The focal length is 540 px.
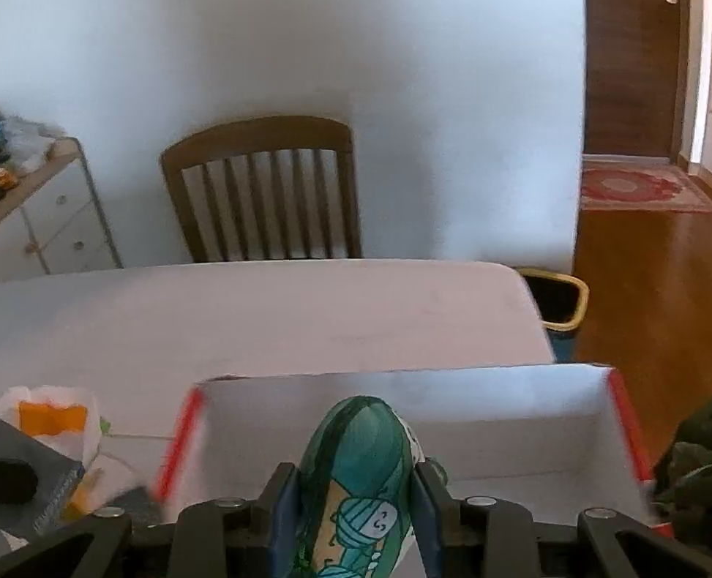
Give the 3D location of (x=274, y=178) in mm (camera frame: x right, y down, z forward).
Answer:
(-171, -236, 1124)

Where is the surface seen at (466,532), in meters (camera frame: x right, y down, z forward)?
(0.019, 0.042, 0.086)

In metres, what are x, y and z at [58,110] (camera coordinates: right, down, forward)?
(-0.683, -0.425, 1.069)

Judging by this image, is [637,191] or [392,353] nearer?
[392,353]

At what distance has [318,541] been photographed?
0.109 meters

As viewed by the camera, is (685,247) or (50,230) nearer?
(50,230)

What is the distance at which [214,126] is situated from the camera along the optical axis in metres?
1.142

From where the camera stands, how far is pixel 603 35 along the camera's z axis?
2.265m

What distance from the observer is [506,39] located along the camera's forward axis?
39.51 inches

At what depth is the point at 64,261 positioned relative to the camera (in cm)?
114.2

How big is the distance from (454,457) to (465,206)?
93.4 cm

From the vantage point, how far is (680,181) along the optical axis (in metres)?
2.404

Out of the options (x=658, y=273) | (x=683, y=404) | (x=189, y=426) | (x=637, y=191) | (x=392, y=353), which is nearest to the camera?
(x=189, y=426)

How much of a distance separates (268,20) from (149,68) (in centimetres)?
27.7

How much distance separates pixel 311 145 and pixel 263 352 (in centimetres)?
64.1

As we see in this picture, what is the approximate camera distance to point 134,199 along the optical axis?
1.219m

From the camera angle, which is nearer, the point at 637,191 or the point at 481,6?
the point at 481,6

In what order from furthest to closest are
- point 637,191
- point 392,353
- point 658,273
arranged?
point 637,191 > point 658,273 > point 392,353

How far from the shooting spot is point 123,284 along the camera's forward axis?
677 mm

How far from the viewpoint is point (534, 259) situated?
1297 mm

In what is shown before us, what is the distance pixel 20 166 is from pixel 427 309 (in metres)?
1.057

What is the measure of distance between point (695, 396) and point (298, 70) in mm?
1330

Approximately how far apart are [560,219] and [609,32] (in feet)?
5.554
